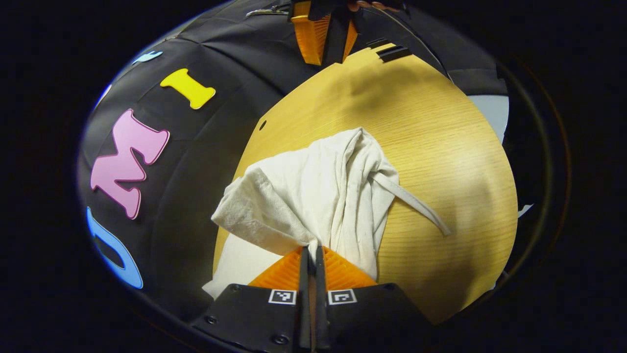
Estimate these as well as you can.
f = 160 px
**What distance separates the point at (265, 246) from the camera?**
about 10.5 cm

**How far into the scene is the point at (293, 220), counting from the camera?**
about 12.2 cm

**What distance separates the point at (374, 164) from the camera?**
about 12.1 cm

